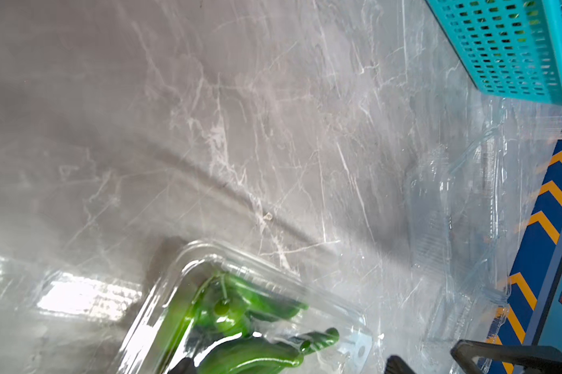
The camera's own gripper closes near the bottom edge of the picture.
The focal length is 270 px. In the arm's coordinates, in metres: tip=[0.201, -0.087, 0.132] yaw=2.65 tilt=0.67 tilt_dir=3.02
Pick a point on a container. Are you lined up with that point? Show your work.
Container: at (224, 303)
Going straight down, the gripper lands at: (192, 262)
Offset right in the image ≈ 0.003 m
Offset up in the image ≈ -0.011 m
Image right, in the arm's axes = (cos(yaw), sin(yaw)) = (cos(2.65), sin(2.65)) = (-0.882, 0.472)
Image up, in the arm's axes = (-sin(yaw), cos(yaw)) = (-0.472, -0.882)
Move = offset right * image right + offset up * image up = 0.003 * (-0.882, 0.472) + (-0.011) * (-0.472, -0.882) = (0.003, 0.011) m
New position = tip + move = (0.201, -0.087) + (0.003, 0.011) = (0.204, -0.076) m
Distance to move = sqrt(0.003^2 + 0.011^2) = 0.011 m
Lined up (within 0.02 m)? 0.011 < 0.02, so yes
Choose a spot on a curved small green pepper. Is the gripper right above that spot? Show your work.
Curved small green pepper: at (238, 355)
Going straight down, the gripper lands at: (192, 262)
Offset right in the image ≈ 0.009 m
Offset up in the image ≈ -0.047 m
Image right, in the arm's axes = (cos(yaw), sin(yaw)) = (cos(2.65), sin(2.65)) = (-0.882, 0.472)
Image up, in the arm's axes = (-sin(yaw), cos(yaw)) = (-0.472, -0.882)
Move = offset right * image right + offset up * image up = 0.009 * (-0.882, 0.472) + (-0.047) * (-0.472, -0.882) = (0.014, 0.046) m
New position = tip + move = (0.201, -0.087) + (0.014, 0.046) = (0.215, -0.041) m
Distance to move = sqrt(0.014^2 + 0.046^2) = 0.048 m
Lined up (within 0.02 m)? 0.048 >= 0.02, so no
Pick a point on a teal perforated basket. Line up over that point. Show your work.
Teal perforated basket: at (527, 33)
Going straight down, the gripper lands at: (192, 262)
Offset right in the image ≈ 0.286 m
Offset up in the image ≈ 0.165 m
Image right, in the arm's axes = (cos(yaw), sin(yaw)) = (cos(2.65), sin(2.65)) = (-0.882, 0.472)
Image up, in the arm's axes = (-sin(yaw), cos(yaw)) = (-0.472, -0.882)
Move = offset right * image right + offset up * image up = 0.286 * (-0.882, 0.472) + 0.165 * (-0.472, -0.882) = (-0.330, -0.011) m
New position = tip + move = (0.201, -0.087) + (-0.330, -0.011) = (-0.129, -0.098) m
Distance to move = sqrt((-0.330)^2 + (-0.011)^2) = 0.330 m
Already lined up (within 0.02 m)? 0.330 >= 0.02, so no
